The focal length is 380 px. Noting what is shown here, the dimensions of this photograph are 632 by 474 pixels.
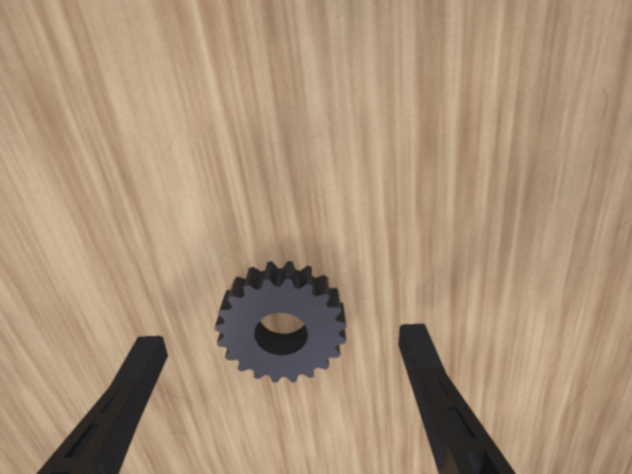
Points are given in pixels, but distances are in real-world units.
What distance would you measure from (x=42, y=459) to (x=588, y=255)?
20.4 centimetres

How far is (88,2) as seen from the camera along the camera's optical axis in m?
0.082

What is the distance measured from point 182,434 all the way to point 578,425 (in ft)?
0.485

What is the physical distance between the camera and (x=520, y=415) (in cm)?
14.1

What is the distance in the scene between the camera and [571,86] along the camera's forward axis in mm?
91

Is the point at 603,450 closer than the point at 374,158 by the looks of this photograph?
No

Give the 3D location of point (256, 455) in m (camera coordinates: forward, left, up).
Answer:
(0.148, 0.023, -0.085)

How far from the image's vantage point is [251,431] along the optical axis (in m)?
0.142

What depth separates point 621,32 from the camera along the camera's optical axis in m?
0.086

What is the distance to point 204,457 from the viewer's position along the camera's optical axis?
0.487 feet

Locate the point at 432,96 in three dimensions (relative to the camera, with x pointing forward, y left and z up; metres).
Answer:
(0.091, -0.028, 0.034)

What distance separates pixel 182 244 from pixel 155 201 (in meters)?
0.014

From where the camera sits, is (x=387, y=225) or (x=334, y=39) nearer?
(x=334, y=39)

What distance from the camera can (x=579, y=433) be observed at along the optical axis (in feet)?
0.478

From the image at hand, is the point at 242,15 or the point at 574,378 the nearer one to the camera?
the point at 242,15

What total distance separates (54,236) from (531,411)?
16.7 cm

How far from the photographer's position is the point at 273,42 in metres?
0.086

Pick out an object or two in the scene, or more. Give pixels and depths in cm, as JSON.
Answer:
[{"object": "gear", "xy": [286, 298], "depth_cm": 10.5}]
